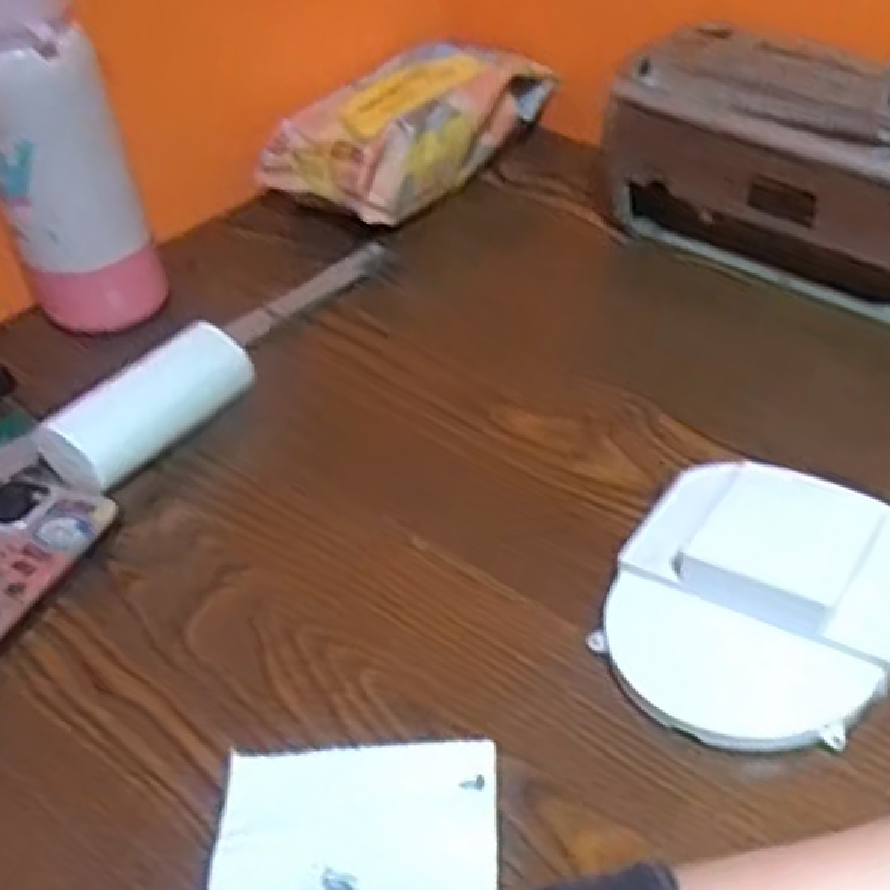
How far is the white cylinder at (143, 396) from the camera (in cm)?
57.3
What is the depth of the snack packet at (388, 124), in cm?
75.0
